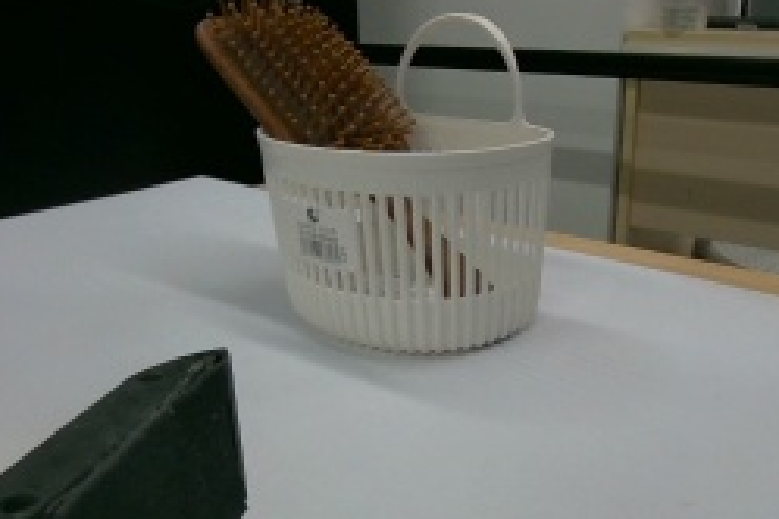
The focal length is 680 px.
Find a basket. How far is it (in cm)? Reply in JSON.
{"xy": [408, 226], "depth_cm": 31.0}
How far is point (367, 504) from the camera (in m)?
0.239
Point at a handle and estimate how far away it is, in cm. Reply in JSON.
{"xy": [486, 26], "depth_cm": 35.9}
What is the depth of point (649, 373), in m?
0.328
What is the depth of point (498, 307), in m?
0.344
